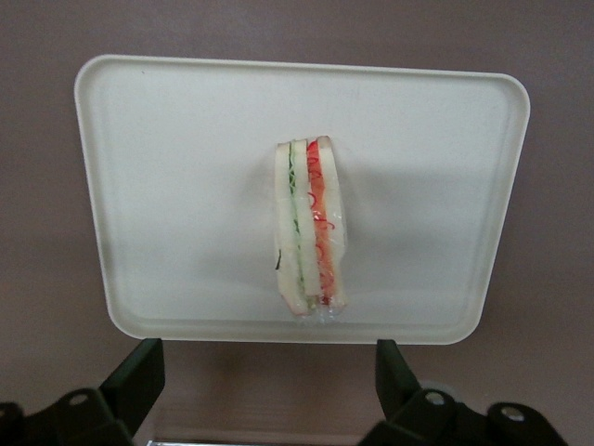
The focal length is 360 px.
* **the sandwich seen at <311, 228> len:** 14 cm
* **the tray seen at <168, 130> major axis length:** 39 cm
* **object width the sandwich seen at <311, 228>:** 5 cm
